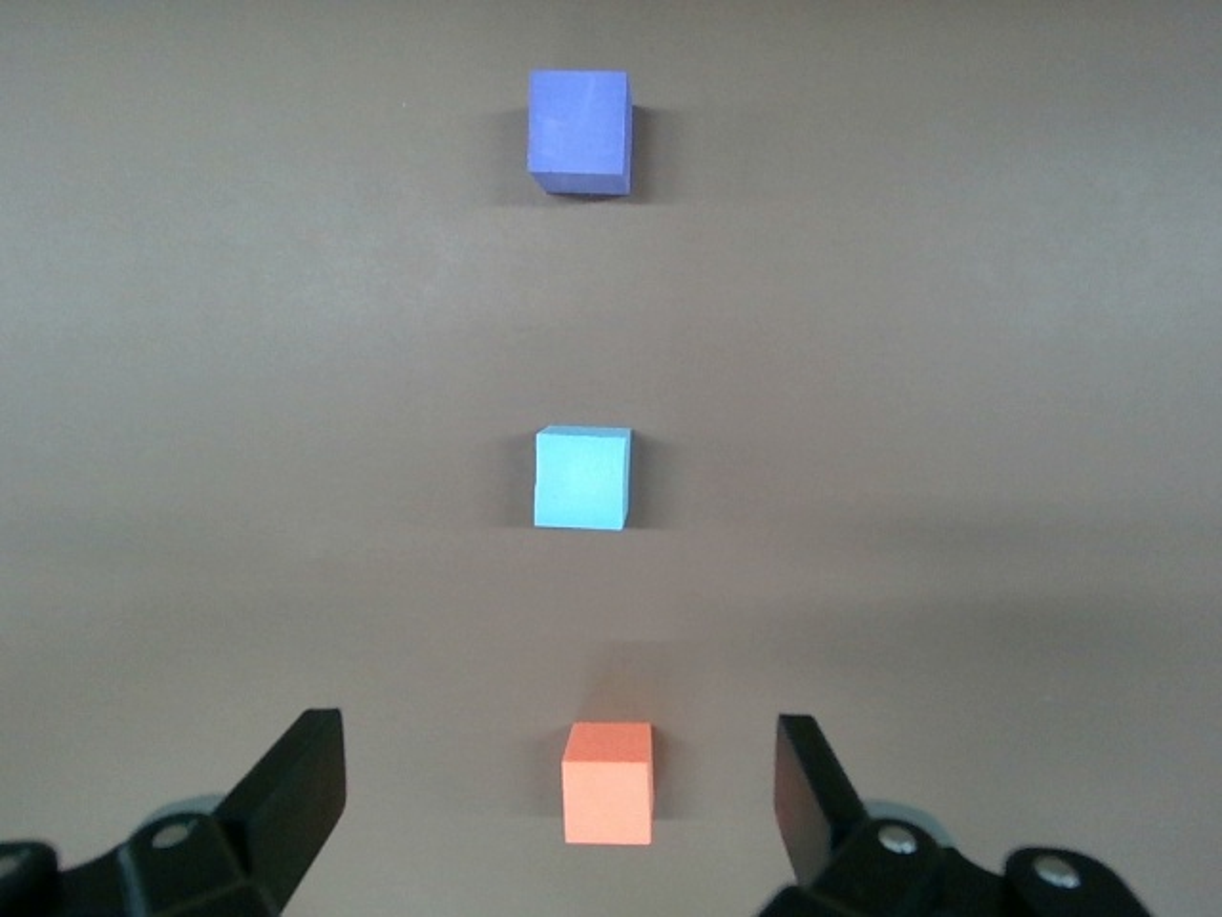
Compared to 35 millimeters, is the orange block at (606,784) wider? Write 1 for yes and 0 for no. 1
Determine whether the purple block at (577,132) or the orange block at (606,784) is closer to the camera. The purple block
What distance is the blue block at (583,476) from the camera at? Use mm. Approx. 476 millimeters
